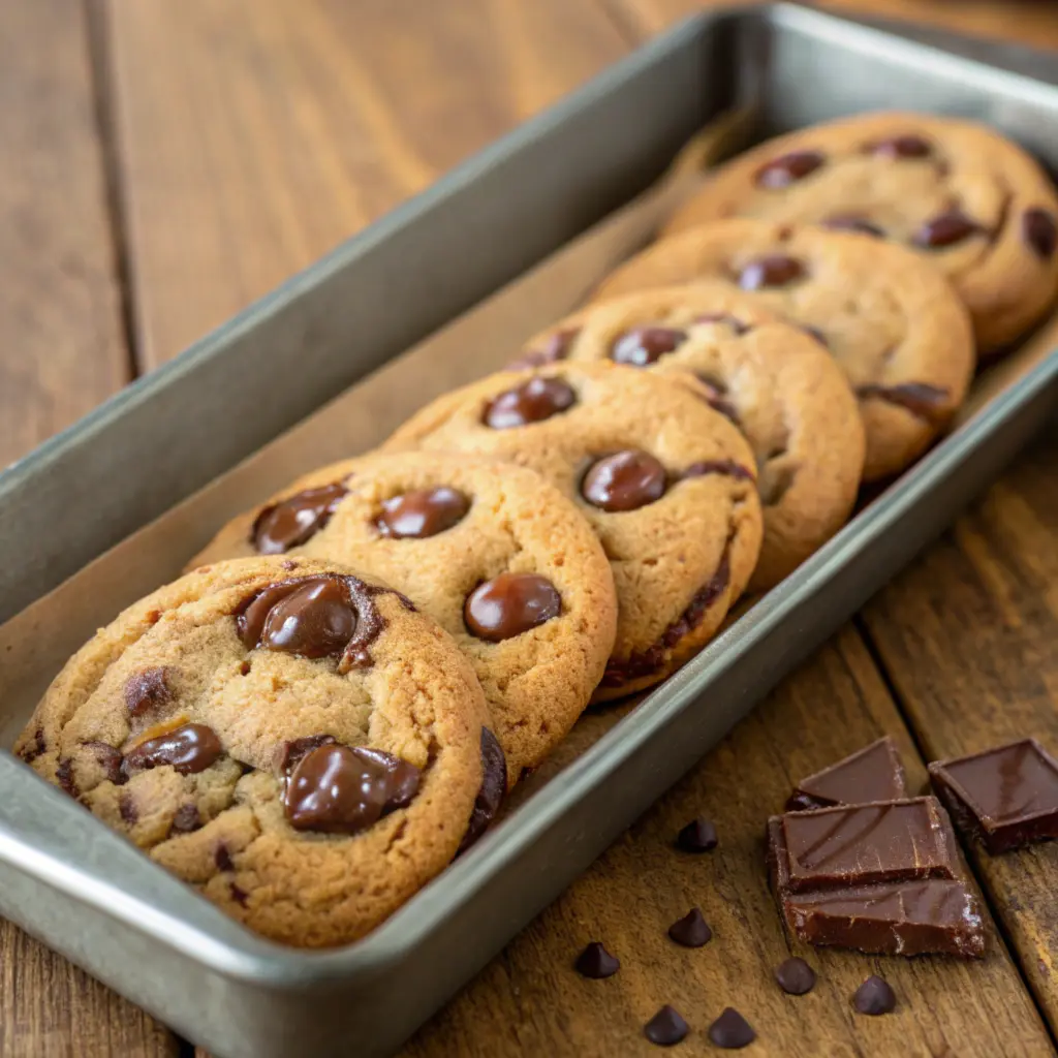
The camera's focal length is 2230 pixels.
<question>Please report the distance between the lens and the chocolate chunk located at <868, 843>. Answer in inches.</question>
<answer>Looks like 13.8 inches.</answer>
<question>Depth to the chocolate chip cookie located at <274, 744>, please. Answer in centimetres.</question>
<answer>The chocolate chip cookie located at <274, 744> sits about 33.5 centimetres away.</answer>
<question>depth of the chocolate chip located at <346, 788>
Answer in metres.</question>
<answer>It's roughly 0.326 metres from the lens.</answer>
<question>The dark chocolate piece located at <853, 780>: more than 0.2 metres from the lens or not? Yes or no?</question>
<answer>yes</answer>
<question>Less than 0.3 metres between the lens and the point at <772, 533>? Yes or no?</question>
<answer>no</answer>
